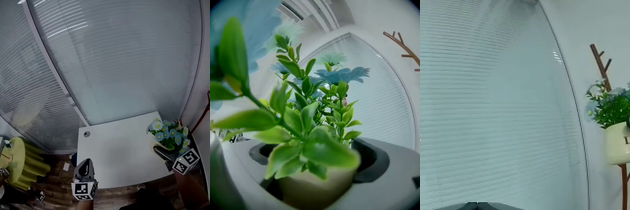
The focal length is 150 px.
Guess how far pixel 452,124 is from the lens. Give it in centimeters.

Roughly 49.7 centimetres

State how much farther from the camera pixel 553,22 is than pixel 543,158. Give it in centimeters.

Roughly 44.0 centimetres

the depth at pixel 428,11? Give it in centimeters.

Roughly 57.6 centimetres

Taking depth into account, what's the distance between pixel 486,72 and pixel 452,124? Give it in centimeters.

Roughly 28.6 centimetres

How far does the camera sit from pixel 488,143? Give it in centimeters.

Roughly 56.5 centimetres

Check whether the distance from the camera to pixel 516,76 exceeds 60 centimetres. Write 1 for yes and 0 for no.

1

